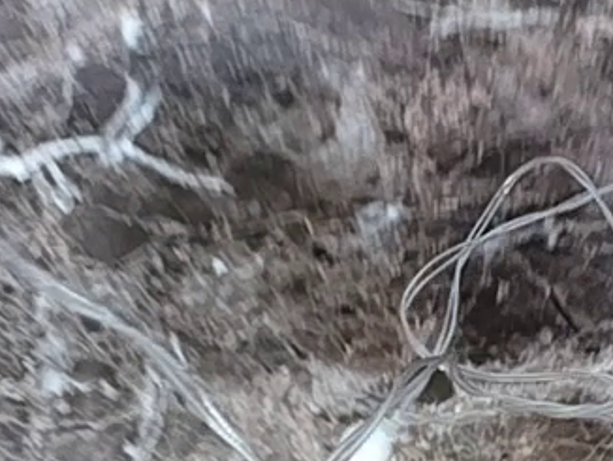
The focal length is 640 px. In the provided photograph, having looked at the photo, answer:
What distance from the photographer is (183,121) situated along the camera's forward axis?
0.740ft

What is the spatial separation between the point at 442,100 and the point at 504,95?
2.2 cm

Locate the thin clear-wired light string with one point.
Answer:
(435, 364)

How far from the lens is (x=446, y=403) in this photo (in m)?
0.198

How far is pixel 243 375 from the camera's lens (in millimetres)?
210

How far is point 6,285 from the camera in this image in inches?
9.00

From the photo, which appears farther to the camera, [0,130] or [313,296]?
[0,130]

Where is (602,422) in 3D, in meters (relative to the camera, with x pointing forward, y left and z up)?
(0.189, -0.097, -0.063)

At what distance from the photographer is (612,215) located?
0.198m

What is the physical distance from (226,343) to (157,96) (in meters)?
0.093

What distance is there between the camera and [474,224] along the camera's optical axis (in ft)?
0.672

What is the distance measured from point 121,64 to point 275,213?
0.085 m

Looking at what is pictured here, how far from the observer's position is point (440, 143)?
0.210 metres

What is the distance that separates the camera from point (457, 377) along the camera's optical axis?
19.9cm

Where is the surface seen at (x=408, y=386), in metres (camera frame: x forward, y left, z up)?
(0.201, -0.033, -0.050)

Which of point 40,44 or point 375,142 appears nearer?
point 375,142

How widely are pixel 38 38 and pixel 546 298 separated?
0.217 meters
